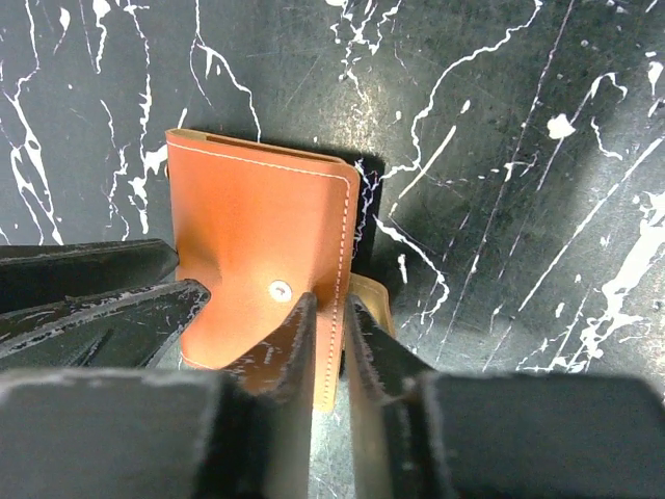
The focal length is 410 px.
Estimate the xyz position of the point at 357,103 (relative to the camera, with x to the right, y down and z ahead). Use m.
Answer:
(0.007, -0.049, 0.131)

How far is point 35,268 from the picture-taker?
0.445 feet

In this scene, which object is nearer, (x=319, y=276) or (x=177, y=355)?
(x=319, y=276)

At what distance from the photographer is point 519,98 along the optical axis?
0.114 meters

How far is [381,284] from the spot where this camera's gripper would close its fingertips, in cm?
2.0

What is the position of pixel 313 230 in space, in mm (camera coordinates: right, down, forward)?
(-8, -8, 141)

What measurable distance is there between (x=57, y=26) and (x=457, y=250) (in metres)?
0.183

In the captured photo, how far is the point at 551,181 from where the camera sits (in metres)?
0.118

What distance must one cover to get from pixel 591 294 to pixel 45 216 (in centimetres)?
25.2

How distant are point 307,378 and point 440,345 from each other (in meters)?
0.071

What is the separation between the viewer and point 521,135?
0.384ft

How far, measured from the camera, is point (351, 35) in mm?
125

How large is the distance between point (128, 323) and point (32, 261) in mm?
38

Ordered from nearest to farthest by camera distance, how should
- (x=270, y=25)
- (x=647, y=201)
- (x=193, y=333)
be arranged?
(x=647, y=201) < (x=270, y=25) < (x=193, y=333)

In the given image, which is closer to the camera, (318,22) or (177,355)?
(318,22)

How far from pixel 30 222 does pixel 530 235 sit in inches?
9.69

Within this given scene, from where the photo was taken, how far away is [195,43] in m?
0.145

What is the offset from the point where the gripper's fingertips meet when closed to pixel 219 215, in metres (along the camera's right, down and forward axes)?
(-0.042, -0.034, 0.003)

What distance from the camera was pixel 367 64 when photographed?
0.126m

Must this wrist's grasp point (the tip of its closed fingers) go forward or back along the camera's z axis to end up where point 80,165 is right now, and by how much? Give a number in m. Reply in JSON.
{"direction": "forward", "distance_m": 0.040}

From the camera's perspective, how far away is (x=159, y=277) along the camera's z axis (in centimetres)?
16.9

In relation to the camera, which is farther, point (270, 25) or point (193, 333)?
point (193, 333)

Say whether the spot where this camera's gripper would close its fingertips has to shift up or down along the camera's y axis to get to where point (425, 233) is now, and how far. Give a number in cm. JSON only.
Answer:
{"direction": "up", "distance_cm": 2.6}

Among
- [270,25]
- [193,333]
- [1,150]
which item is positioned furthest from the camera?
[1,150]

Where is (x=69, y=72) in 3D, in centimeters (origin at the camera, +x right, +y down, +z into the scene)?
(-11.4, -7.8, 17.2)

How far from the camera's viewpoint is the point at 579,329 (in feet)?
0.427

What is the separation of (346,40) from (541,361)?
12.4cm
